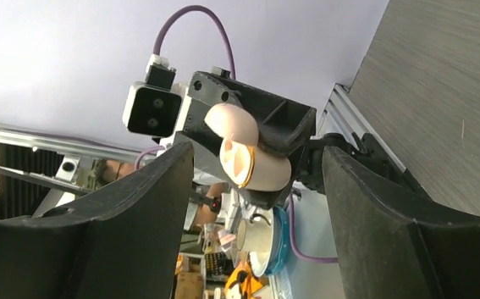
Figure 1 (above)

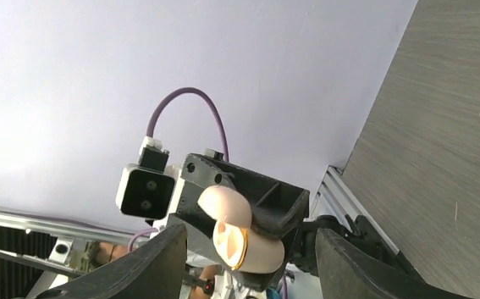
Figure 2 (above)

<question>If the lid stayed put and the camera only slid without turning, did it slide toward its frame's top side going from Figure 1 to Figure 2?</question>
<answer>yes</answer>
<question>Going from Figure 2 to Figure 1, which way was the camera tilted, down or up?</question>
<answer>down</answer>
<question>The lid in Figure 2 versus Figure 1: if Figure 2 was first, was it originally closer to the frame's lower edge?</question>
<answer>yes</answer>
